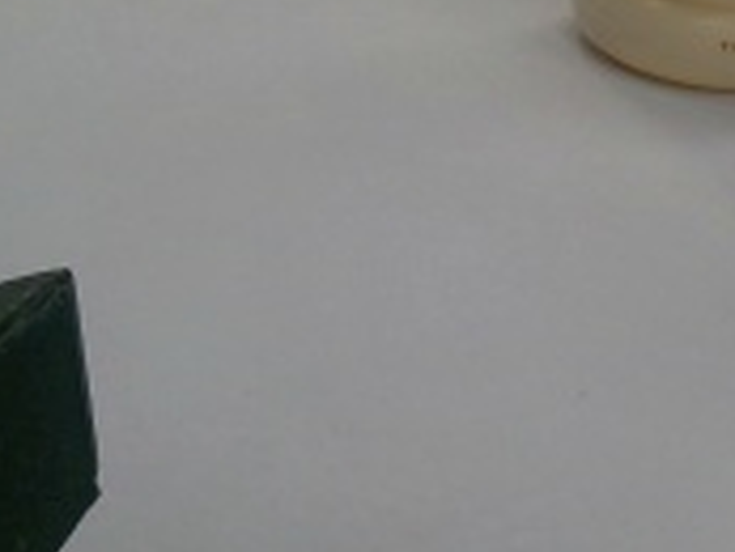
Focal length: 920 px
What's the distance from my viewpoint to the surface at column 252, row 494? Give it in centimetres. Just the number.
17.4
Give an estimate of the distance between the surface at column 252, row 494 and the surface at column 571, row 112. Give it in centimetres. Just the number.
19.8
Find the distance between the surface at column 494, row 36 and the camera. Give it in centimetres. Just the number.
37.2
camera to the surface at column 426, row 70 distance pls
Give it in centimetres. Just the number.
33.8
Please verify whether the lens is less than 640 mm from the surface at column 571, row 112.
yes
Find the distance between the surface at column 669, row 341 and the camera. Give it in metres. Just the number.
0.217
